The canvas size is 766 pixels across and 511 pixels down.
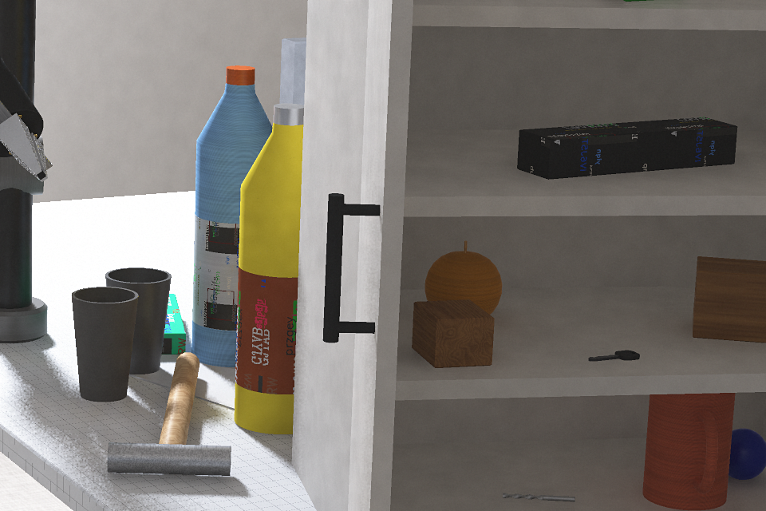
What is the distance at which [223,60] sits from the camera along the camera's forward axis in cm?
638.5

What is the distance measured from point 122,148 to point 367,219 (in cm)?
448.8

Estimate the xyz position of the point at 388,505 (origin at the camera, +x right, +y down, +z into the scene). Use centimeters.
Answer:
(0.4, 17.3, 156.7)

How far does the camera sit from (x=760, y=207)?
71.71 inches

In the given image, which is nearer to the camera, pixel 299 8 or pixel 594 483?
pixel 594 483

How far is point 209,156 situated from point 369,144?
2.293 ft

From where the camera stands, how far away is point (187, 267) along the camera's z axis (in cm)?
280.2

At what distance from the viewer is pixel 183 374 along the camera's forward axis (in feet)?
7.424

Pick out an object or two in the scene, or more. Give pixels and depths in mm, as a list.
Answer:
- box (625, 147): 1879 mm
- block (452, 334): 1827 mm

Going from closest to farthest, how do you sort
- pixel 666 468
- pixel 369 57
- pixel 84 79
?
pixel 369 57, pixel 666 468, pixel 84 79

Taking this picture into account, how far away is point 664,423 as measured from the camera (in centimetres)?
196.1

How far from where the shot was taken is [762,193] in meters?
1.827

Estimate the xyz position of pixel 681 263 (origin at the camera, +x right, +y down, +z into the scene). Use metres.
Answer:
(0.280, 0.008, 2.128)

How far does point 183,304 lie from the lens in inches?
103.54

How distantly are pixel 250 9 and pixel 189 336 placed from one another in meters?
4.030

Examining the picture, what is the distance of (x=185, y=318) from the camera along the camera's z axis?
2.569m

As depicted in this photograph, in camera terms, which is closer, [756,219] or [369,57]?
[369,57]

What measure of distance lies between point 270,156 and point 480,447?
0.336 m
